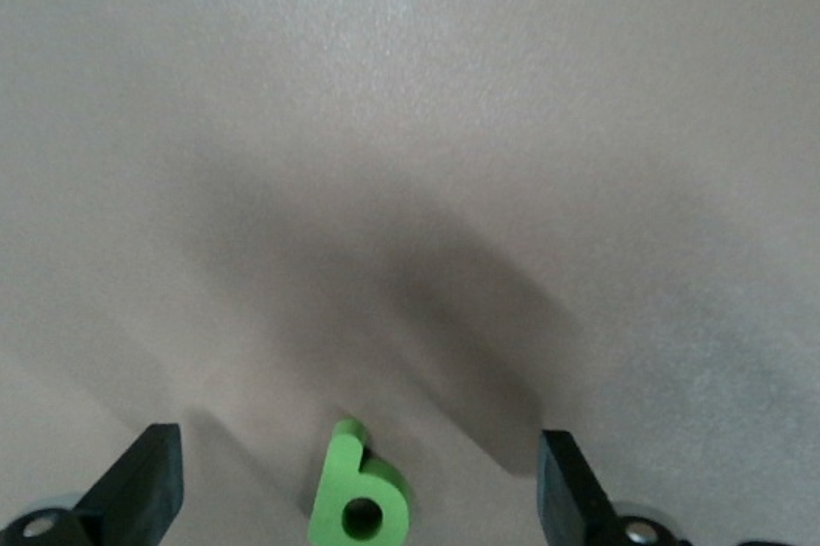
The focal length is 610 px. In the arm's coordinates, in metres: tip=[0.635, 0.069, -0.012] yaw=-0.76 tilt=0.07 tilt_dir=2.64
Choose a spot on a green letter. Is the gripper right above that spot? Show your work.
Green letter: at (360, 502)
Going straight down, the gripper lands at: (361, 458)
Gap right in the picture ≈ 0.000 m
Gap up in the picture ≈ -0.008 m
Picture right, in the arm's axes = (cos(yaw), sin(yaw)) = (cos(-0.76), sin(-0.76)) = (0.725, -0.689)
Picture up, in the arm's axes = (-sin(yaw), cos(yaw)) = (0.689, 0.725)
Move = gap right × picture right + gap up × picture up = 0.000 × (0.725, -0.689) + (-0.008) × (0.689, 0.725) = (-0.006, -0.006) m
New position = tip + move = (0.635, 0.069) + (-0.006, -0.006) = (0.629, 0.063) m
Distance to move = √((-0.006)² + (-0.006)²) = 0.008 m
Lined up (within 0.02 m)? 0.008 < 0.02, so yes
